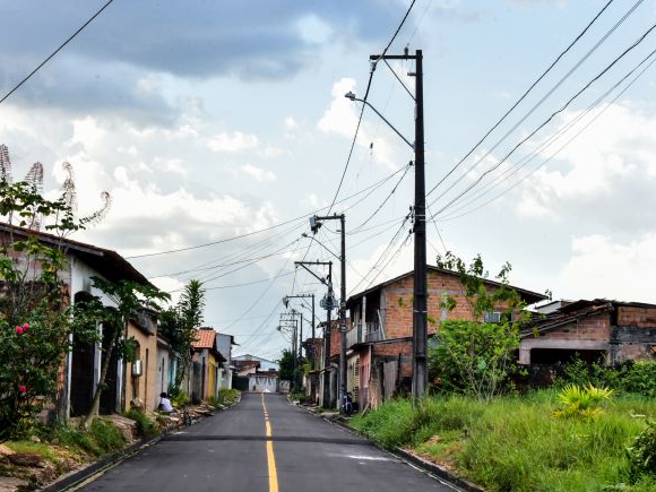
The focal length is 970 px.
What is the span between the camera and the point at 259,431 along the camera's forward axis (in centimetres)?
3036

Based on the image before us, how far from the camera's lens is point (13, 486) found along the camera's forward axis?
1246cm

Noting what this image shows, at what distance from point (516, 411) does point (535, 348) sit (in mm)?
16967

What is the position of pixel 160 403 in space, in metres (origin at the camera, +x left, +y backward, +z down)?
(6.65, -38.08, 6.23)

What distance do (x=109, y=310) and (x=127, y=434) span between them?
4700 millimetres

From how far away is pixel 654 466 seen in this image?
12122 mm

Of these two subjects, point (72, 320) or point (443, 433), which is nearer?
point (72, 320)

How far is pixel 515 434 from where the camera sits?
16.2 m

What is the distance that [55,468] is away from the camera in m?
14.9

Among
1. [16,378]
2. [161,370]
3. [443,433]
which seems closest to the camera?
[16,378]

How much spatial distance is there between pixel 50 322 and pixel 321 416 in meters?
33.5

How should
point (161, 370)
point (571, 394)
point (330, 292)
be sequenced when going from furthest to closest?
1. point (330, 292)
2. point (161, 370)
3. point (571, 394)

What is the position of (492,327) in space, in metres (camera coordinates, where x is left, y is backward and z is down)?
(-4.33, -25.71, 2.15)

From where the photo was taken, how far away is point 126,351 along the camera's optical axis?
2059cm

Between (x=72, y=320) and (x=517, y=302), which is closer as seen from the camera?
(x=72, y=320)

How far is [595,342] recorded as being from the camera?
3405 cm

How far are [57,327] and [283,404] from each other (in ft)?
191

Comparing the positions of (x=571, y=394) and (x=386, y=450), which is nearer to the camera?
(x=571, y=394)

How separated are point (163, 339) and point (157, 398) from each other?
10.6ft

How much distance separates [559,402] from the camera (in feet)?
66.0

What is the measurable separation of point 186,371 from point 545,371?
26.1 metres

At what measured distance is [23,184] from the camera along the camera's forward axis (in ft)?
56.1

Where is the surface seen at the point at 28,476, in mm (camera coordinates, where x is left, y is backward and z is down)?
(4217, -13462, 3254)
